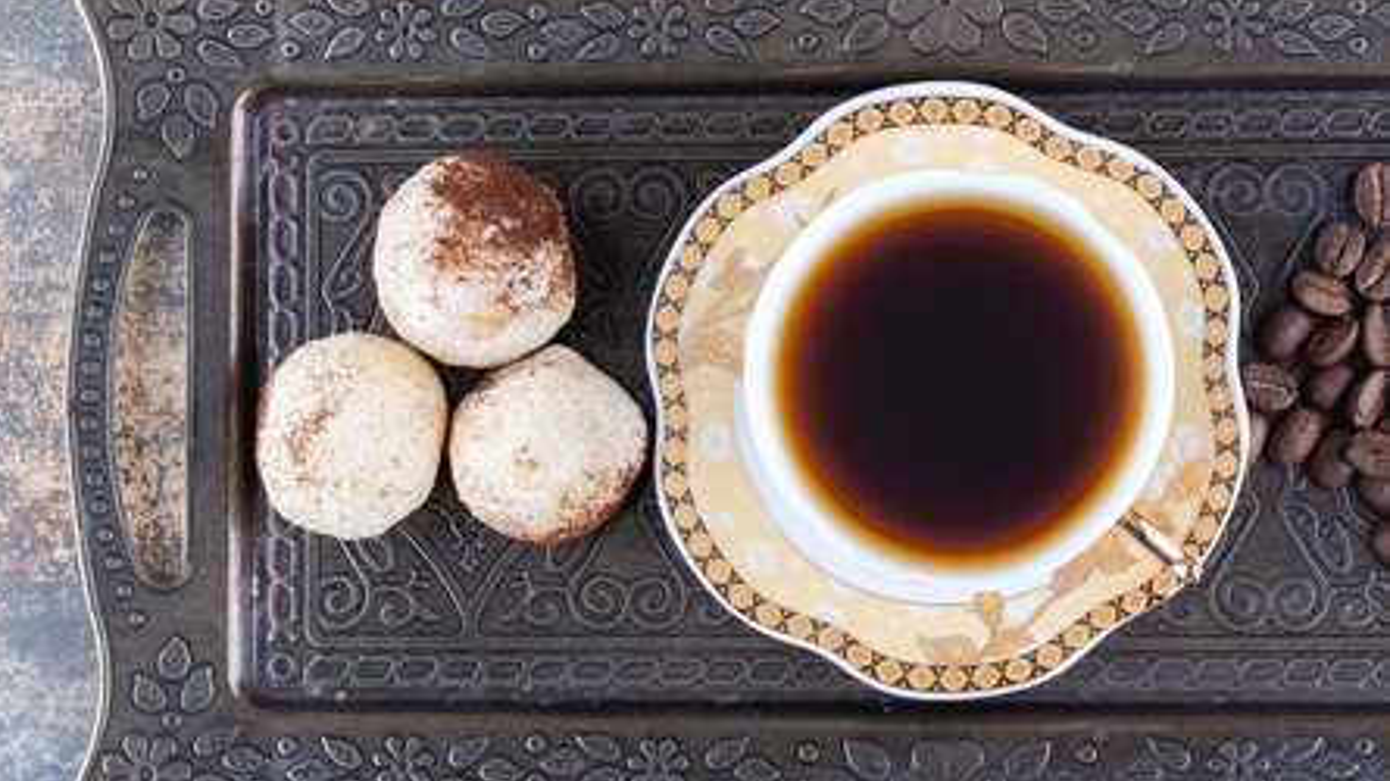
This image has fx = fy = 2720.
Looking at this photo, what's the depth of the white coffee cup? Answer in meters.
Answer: approx. 0.60 m
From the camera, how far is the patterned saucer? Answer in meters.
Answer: approx. 0.62 m
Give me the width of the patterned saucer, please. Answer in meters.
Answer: approx. 0.14 m
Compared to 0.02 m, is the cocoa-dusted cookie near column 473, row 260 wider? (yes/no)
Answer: yes
